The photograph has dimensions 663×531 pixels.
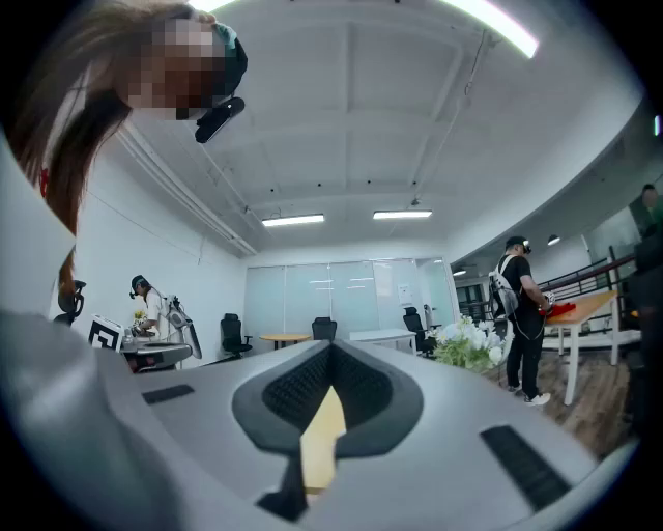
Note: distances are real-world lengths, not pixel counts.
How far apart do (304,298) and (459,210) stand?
415.9cm

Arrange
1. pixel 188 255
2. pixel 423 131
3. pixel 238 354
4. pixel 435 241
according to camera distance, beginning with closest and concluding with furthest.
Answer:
pixel 423 131 → pixel 188 255 → pixel 238 354 → pixel 435 241

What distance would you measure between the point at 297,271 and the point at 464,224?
4020 mm

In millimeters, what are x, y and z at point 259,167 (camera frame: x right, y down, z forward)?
(-1324, -1754, 2471)

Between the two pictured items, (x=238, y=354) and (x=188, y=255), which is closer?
(x=188, y=255)

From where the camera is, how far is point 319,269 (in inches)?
144.03

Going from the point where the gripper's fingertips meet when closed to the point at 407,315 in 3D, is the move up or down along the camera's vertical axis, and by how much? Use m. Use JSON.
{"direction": "down", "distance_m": 0.962}

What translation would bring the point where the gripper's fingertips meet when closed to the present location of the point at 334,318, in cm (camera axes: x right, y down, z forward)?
(6.5, 116.6, 316.3)

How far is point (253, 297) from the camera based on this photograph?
11.587 feet

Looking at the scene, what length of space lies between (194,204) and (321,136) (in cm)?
234.3

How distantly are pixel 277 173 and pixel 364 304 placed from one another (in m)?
3.227

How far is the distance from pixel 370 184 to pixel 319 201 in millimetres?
1175

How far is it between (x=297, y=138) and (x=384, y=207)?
8.099ft

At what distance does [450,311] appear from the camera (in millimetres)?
3197

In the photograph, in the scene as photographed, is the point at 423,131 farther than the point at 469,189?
No

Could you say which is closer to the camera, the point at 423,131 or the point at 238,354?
the point at 423,131

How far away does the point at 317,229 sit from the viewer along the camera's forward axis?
4.022 m

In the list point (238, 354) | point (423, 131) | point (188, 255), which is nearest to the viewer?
point (423, 131)

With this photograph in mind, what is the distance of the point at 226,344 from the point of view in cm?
268.7

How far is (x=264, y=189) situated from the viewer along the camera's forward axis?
2971 millimetres

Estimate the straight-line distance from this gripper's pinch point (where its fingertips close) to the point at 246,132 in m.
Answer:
2.929

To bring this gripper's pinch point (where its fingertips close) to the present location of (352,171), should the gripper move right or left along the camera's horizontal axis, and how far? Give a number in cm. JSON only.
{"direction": "right", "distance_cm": 41.6}

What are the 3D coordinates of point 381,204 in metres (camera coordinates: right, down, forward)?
(1.198, -1.377, 3.496)

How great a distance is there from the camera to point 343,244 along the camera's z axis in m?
3.847

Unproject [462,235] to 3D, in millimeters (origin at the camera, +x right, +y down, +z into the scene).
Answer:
(2997, -611, 2930)

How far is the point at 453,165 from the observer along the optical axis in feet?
7.802

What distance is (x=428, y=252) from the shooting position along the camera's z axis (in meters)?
3.606
